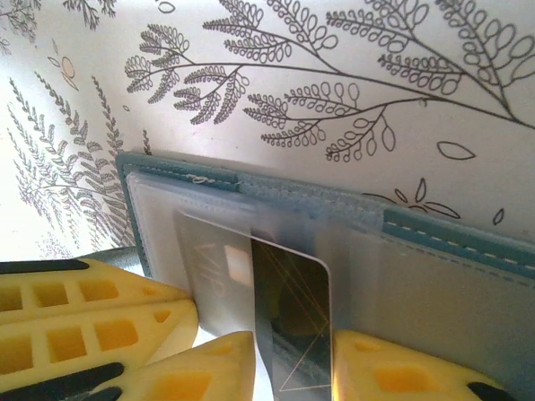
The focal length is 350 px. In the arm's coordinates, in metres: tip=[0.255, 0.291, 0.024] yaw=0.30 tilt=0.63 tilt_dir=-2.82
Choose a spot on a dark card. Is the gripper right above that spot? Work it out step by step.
Dark card: at (290, 284)
Where the gripper would land: (293, 344)
Error right in the image ≈ -0.001 m
Error up in the image ≈ 0.019 m
Image right, in the arm's axes = (cos(yaw), sin(yaw)) = (cos(0.30), sin(0.30)) = (0.955, 0.296)
Image up, in the arm's axes = (-sin(yaw), cos(yaw)) = (-0.296, 0.955)
Move = error right × image right + error up × image up = -0.001 × (0.955, 0.296) + 0.019 × (-0.296, 0.955) = (-0.007, 0.018) m
Target = tip + move = (0.255, 0.291) + (-0.007, 0.018) = (0.248, 0.309) m
Length of the move = √((-0.007)² + 0.018²) = 0.019 m
Lined up (within 0.02 m)? 0.019 < 0.02, so yes
